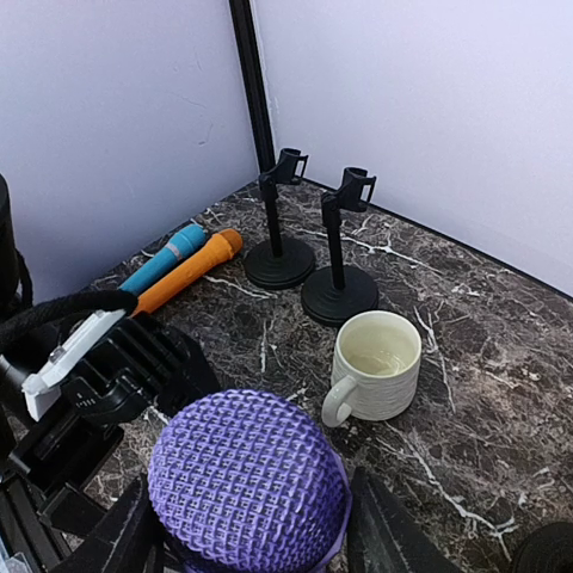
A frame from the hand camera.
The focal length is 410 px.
Relative to the white ribbed mug, is a rightward gripper move in the camera view a move away from or toward it?
Toward.
To help a person at the camera spot the white ribbed mug, should I tell them it's left or right of the purple microphone?
Right.
Suppose both were swapped for identical balls at the same spots. Which ball would appear tinier, the purple microphone or the white ribbed mug?
The white ribbed mug.
